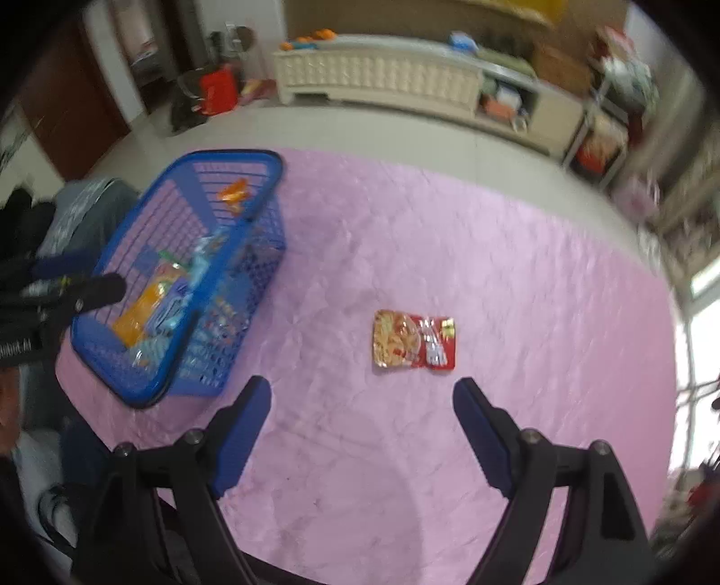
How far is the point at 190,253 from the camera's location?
1.019ft

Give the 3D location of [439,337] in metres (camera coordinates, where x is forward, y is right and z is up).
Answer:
(0.271, 0.079, -0.032)

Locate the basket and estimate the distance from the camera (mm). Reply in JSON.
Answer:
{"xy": [225, 155], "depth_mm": 223}

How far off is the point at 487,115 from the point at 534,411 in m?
1.415

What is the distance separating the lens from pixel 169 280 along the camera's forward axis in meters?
0.271

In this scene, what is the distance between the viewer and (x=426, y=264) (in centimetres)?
30.9

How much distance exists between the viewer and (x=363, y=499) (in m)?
0.211

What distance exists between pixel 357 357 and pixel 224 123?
1715 millimetres

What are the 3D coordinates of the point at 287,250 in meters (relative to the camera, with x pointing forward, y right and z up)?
(0.317, -0.089, 0.067)

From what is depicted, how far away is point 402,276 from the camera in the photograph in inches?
11.89

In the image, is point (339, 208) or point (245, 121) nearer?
point (339, 208)

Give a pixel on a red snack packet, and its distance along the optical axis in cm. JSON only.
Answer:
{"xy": [413, 340], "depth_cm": 26.9}

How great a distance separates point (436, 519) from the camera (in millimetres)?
200

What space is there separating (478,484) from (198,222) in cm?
45.0

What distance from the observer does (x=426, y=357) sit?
0.264 m

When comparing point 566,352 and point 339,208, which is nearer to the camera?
point 566,352

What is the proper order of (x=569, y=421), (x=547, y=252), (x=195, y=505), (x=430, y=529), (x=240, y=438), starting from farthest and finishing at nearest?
(x=547, y=252) > (x=569, y=421) > (x=430, y=529) > (x=240, y=438) > (x=195, y=505)

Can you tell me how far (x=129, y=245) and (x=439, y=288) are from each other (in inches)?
14.38

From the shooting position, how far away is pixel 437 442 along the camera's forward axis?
0.232 meters
